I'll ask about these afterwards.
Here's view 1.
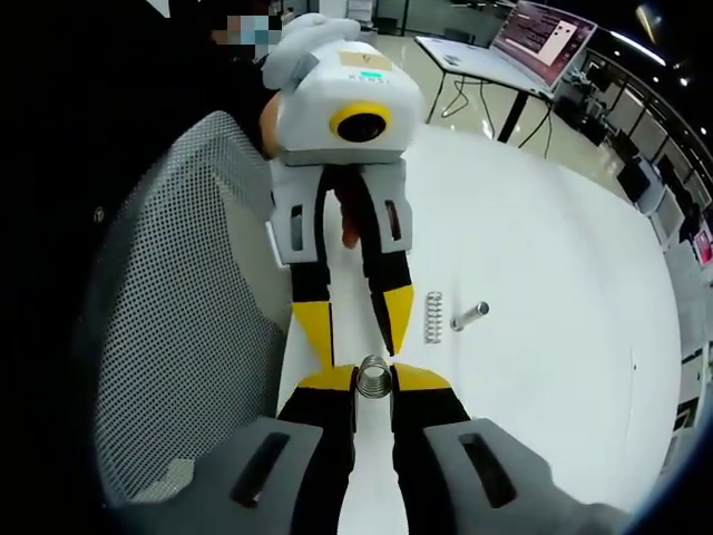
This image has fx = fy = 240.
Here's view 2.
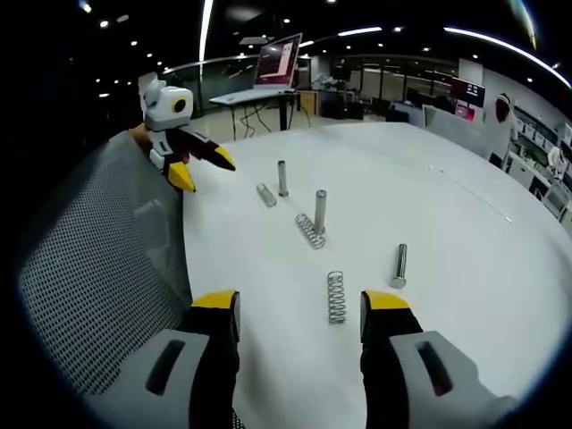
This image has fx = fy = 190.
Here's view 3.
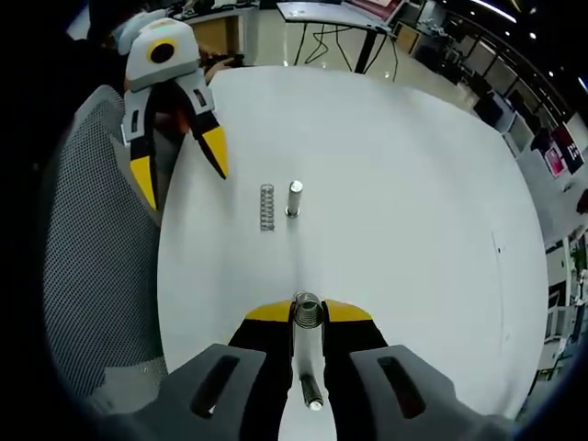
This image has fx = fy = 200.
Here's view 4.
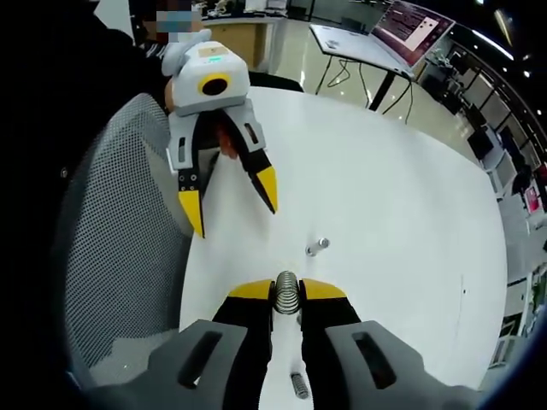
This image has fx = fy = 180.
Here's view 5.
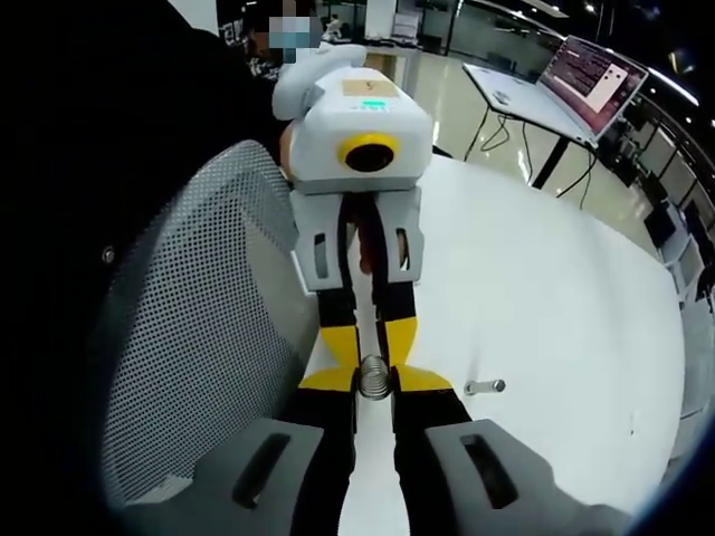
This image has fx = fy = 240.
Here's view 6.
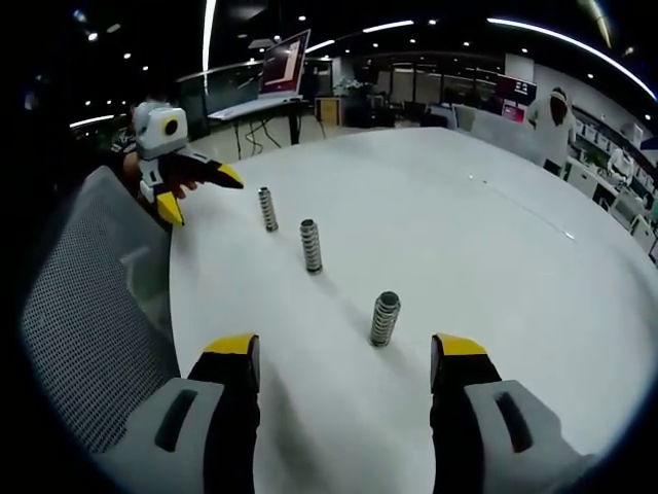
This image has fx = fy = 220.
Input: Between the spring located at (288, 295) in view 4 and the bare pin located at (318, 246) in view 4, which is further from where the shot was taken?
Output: bare pin
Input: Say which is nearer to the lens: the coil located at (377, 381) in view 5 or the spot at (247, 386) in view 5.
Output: coil located at (377, 381) in view 5
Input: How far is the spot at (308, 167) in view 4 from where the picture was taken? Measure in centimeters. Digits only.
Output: 30.4
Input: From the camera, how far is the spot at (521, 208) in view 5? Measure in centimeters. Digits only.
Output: 34.6
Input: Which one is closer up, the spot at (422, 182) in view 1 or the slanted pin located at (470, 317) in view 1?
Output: slanted pin located at (470, 317) in view 1
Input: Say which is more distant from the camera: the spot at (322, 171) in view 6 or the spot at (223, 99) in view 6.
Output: spot at (223, 99) in view 6
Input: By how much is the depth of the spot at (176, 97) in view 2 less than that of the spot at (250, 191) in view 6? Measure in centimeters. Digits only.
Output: 17.5
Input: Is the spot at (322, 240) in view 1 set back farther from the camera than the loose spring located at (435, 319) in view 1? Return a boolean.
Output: false
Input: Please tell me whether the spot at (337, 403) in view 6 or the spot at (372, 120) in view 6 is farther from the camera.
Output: spot at (372, 120) in view 6
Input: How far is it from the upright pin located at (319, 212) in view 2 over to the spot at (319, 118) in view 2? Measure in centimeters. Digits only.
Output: 454.9
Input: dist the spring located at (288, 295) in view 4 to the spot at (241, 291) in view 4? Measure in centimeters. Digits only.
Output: 2.9
